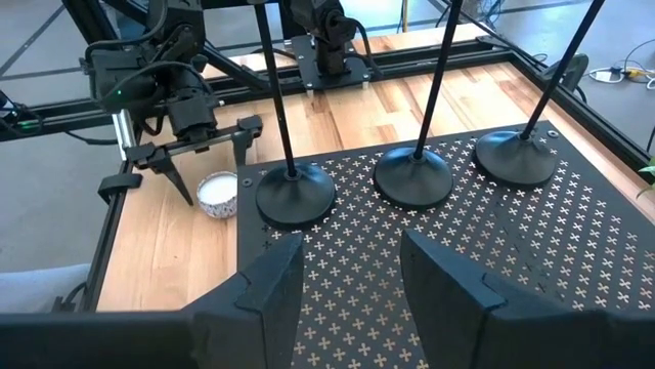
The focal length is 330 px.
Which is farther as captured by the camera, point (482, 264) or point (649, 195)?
point (649, 195)

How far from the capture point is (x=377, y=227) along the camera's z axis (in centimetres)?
26.6

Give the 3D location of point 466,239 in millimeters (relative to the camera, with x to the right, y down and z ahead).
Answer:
(109, 40, 254)

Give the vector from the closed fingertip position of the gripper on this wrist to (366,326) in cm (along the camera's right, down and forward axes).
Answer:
(1.7, 7.2, 10.6)

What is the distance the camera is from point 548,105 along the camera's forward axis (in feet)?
1.896

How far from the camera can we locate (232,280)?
0.227ft

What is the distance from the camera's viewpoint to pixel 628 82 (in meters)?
2.067

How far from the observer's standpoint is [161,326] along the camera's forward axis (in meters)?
0.034

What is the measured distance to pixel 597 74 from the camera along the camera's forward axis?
7.014 feet

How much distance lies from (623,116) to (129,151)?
8.038 feet

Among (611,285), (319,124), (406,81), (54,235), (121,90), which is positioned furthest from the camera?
(54,235)

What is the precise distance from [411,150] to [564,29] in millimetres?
3084

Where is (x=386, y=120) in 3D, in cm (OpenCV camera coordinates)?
(10.6, -11.4, 57.1)

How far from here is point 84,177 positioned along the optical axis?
166.7cm

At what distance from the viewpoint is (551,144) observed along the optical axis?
12.53 inches

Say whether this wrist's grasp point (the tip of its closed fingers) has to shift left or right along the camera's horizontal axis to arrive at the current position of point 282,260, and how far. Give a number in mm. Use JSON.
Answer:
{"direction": "left", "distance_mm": 20}

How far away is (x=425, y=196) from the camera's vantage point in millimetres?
273

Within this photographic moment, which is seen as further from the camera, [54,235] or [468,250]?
[54,235]

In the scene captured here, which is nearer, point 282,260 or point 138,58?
point 282,260

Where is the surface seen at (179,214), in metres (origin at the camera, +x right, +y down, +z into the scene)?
(-0.201, 0.039, 0.458)

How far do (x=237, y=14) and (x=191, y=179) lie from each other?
2.834 m

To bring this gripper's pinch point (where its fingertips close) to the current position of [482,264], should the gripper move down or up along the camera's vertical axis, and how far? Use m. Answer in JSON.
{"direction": "down", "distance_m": 0.038}

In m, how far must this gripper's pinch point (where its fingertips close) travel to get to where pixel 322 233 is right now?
0.156

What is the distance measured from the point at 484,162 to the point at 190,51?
0.384 m

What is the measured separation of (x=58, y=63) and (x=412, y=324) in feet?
10.089

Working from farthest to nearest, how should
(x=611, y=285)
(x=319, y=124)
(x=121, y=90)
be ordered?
(x=319, y=124) > (x=121, y=90) > (x=611, y=285)

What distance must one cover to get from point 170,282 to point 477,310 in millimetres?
400
